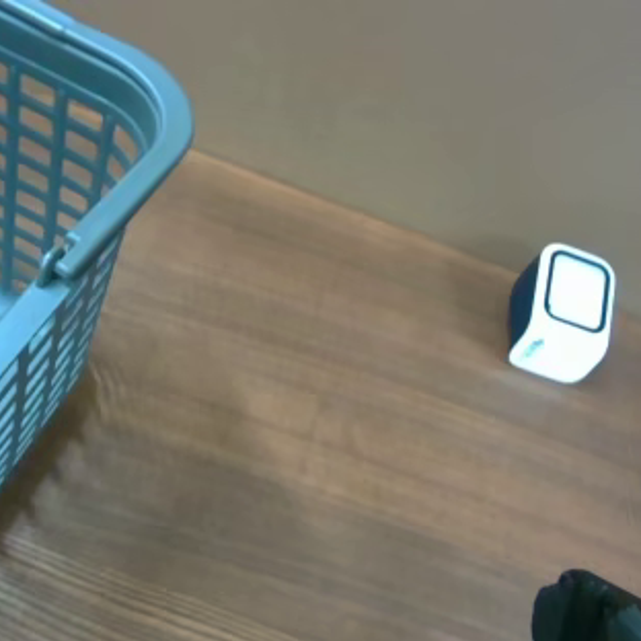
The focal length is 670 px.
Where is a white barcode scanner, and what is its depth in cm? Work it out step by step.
Location: (563, 294)
Endpoints: (553, 379), (568, 244)
Span in pixels = sqrt((568 - 553)^2 + (379 - 244)^2) = 136 px
Actual span: about 14.6 cm
Distance = focal length * actual span / span in pixels = 670 * 14.6 / 136 = 71.9 cm
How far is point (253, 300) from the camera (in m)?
0.691
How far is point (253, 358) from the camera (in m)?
0.650
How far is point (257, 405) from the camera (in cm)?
62.1
